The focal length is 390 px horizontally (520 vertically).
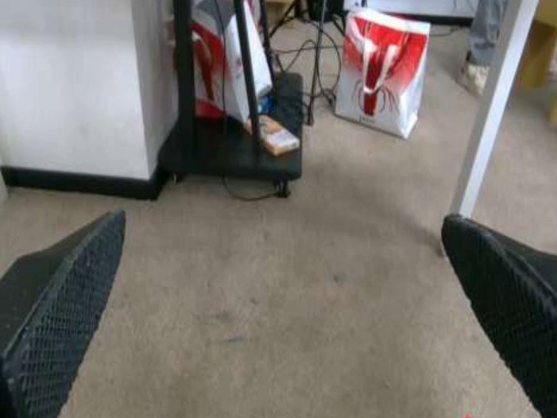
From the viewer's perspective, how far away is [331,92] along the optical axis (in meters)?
1.623

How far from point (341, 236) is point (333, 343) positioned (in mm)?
286

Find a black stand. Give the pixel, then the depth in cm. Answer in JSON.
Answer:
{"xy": [233, 141], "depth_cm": 117.2}

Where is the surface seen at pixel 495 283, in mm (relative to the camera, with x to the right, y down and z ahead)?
(54, 14, 101)

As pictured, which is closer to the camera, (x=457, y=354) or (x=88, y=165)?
(x=457, y=354)

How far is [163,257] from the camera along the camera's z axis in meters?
0.902

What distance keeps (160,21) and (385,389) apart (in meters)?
0.882

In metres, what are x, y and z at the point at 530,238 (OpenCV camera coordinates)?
(0.661, 0.059, 1.057)

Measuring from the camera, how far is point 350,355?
0.750 meters

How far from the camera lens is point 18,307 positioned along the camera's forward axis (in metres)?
0.069

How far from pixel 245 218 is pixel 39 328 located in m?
0.964

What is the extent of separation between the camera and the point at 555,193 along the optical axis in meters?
1.237

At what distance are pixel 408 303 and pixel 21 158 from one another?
3.483 ft

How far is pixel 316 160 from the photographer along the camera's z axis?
1.285 metres

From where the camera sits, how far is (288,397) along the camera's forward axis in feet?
2.214

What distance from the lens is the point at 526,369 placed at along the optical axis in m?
0.093

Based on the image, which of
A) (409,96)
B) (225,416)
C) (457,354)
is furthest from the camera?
(409,96)

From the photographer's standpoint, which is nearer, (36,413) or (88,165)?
(36,413)
